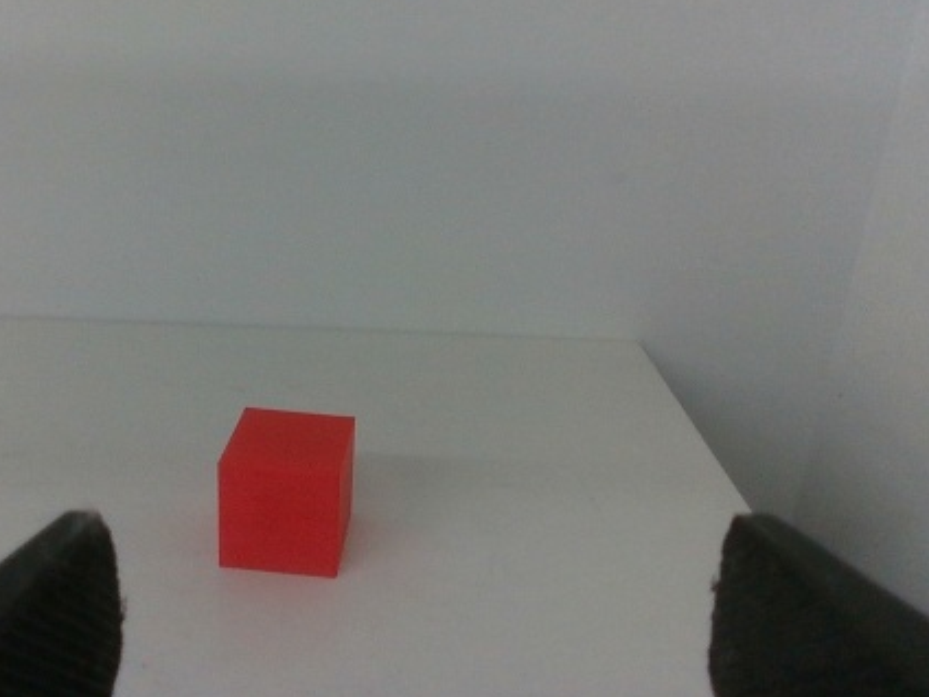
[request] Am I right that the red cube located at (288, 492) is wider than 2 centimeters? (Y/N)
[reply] Y
